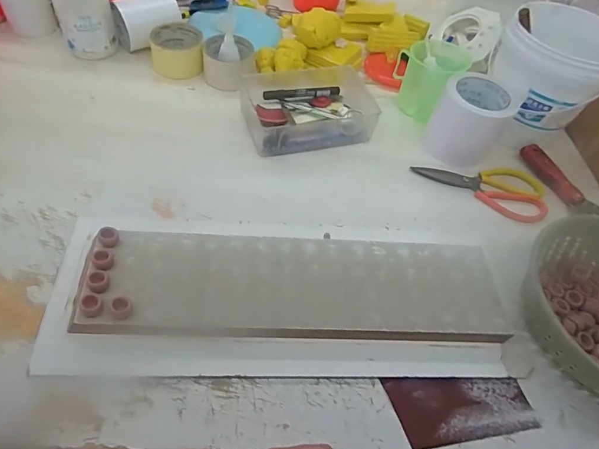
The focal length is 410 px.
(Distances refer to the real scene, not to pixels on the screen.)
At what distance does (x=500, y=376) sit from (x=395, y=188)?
0.936ft

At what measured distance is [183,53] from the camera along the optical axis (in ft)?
2.23

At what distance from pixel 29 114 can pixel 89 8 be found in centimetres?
19.9

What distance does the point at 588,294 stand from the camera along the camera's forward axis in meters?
0.53

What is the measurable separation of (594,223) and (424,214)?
206 millimetres

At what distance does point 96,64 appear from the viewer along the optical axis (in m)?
0.69

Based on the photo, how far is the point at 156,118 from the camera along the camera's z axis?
648mm

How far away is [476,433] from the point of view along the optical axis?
42.9 centimetres

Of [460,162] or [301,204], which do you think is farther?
[460,162]

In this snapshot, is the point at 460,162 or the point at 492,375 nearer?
the point at 492,375

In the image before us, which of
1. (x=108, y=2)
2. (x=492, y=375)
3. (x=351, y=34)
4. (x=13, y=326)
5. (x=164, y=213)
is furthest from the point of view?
(x=351, y=34)

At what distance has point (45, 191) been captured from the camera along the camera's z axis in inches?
20.43

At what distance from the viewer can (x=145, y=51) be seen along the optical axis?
727mm

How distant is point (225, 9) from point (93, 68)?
29.0 centimetres

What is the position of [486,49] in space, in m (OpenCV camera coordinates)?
(0.324, -0.304, 0.725)

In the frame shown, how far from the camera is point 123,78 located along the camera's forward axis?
26.91 inches

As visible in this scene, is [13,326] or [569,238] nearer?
[13,326]

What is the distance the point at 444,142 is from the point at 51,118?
61.2 centimetres

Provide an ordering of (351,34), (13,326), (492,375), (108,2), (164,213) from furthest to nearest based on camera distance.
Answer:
(351,34)
(108,2)
(164,213)
(492,375)
(13,326)

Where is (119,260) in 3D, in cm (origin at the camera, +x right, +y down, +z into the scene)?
(-19.9, 4.0, 43.9)

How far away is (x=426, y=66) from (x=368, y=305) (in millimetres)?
446

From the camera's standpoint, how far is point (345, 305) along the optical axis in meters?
0.46

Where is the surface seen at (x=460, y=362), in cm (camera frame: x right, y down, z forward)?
(18.0, 15.5, 46.7)
